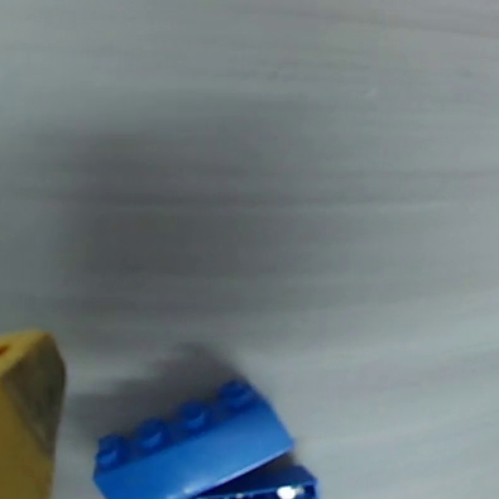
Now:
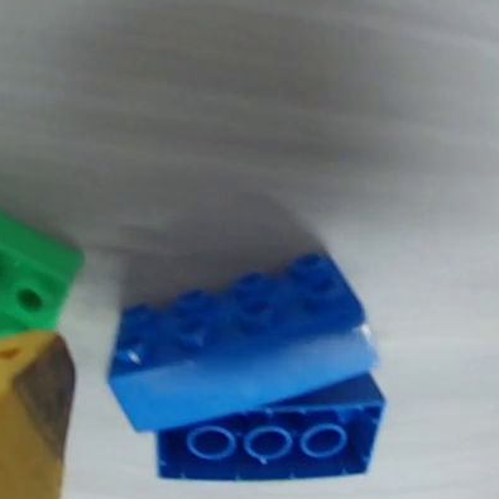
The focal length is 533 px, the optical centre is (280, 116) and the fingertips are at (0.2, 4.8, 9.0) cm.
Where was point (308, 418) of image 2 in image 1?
out of view
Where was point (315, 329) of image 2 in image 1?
[238, 421]
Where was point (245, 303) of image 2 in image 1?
[186, 415]
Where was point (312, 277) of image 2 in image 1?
[232, 391]
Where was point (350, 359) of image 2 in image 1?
[273, 441]
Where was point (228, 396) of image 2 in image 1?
[185, 480]
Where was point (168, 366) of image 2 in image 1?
[137, 462]
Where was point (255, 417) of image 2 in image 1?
out of view
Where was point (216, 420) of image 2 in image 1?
out of view
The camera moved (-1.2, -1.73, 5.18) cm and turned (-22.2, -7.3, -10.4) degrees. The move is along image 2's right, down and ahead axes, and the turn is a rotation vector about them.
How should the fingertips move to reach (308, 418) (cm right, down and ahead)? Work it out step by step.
Same point in image 1: out of view, so can't triangulate
Estimated depth ≈ 13.1 cm
Right of the camera ≈ 0.8 cm
Down from the camera ≈ 8.5 cm
From the fingertips = (right, down, depth) - fingertips = (0.8, 8.5, 13.1) - (0.2, 4.8, 9.0) = (0.6, 3.7, 4.1) cm
Would the fingertips close on that exact spot? no
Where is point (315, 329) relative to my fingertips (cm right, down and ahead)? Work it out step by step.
Same point in image 1: (238, 421)
Lens distortion: too large to triangulate
Estimated depth ≈ 11.2 cm
Right of the camera ≈ 0.8 cm
Down from the camera ≈ 4.8 cm
From the fingertips = (right, down, depth) - fingertips = (0.8, 4.8, 11.2) - (0.2, 4.8, 9.0) = (0.6, 0.0, 2.2) cm
Would the fingertips close on that exact spot? no
